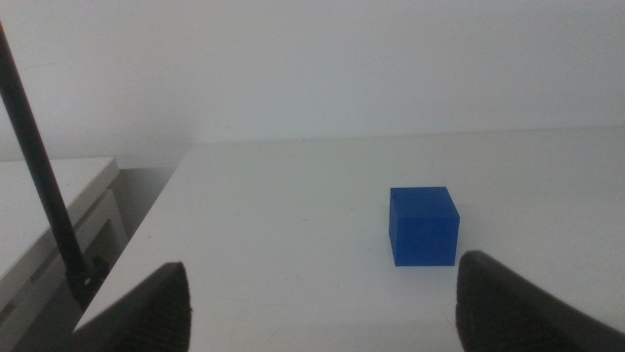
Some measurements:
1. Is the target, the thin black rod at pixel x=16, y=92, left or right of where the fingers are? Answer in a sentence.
The lateral correction needed for the thin black rod at pixel x=16, y=92 is to the left.
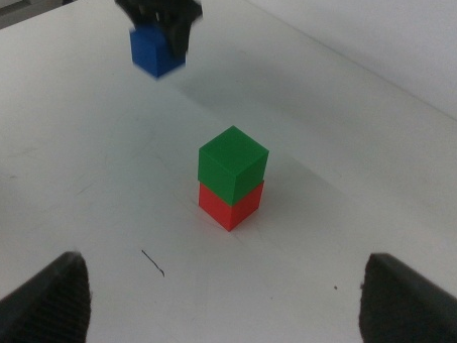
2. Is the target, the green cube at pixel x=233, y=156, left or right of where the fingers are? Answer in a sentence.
The lateral correction needed for the green cube at pixel x=233, y=156 is to the right.
